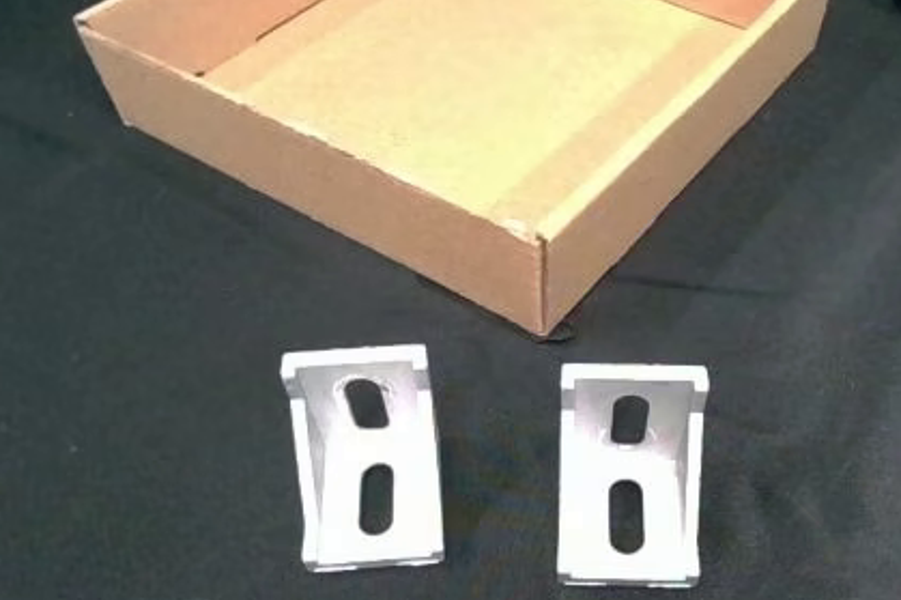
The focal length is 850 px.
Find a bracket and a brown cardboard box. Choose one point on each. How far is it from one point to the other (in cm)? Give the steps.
Bracket: at (364, 426), depth ≈ 24.2 cm
Brown cardboard box: at (484, 91), depth ≈ 33.6 cm
Gap across the image ≈ 13.7 cm
Depth gap = 33.6 - 24.2 = 9.4 cm
Straight-line distance = √(gap across the image² + depth gap²) = √(13.7² + 9.4²) = 16.6 cm
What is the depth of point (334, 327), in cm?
26.6
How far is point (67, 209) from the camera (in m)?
0.298
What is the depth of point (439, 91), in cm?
33.6
